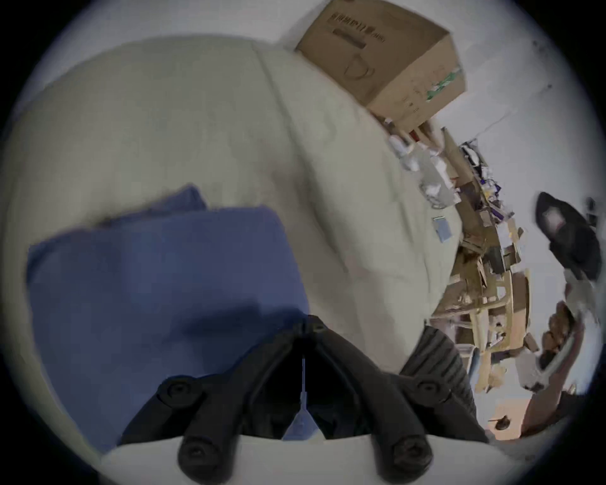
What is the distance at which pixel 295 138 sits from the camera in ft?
0.741

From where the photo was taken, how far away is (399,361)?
18.8 cm

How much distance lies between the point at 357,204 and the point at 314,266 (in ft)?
0.408

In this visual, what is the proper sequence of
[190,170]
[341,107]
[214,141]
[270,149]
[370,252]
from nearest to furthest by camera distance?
1. [190,170]
2. [214,141]
3. [270,149]
4. [370,252]
5. [341,107]

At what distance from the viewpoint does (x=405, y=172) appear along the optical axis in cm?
42.8

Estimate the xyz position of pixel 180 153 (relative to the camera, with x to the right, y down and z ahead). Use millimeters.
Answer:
(-122, -89, 136)

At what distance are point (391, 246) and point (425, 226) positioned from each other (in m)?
0.205

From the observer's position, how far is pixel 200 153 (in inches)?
5.79

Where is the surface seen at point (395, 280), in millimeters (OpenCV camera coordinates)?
(132, 53, 231)

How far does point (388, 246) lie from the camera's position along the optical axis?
0.247m

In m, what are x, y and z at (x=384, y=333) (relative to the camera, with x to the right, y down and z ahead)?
(0.099, 0.111, 0.188)

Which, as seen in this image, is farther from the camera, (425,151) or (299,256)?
(425,151)

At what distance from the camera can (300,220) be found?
0.178m

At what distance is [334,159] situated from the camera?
25.2 cm

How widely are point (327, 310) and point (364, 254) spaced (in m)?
0.090

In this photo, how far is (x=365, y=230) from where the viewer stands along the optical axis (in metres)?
0.230

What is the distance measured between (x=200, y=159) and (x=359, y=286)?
0.212 m

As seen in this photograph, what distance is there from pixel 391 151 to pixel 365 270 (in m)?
0.425

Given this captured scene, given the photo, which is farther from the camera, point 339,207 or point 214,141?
point 339,207

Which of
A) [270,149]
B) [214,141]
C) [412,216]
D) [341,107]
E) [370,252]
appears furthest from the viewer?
[341,107]

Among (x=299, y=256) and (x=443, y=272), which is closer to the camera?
(x=299, y=256)

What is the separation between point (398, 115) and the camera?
1.959ft

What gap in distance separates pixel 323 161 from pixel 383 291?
19.4 centimetres
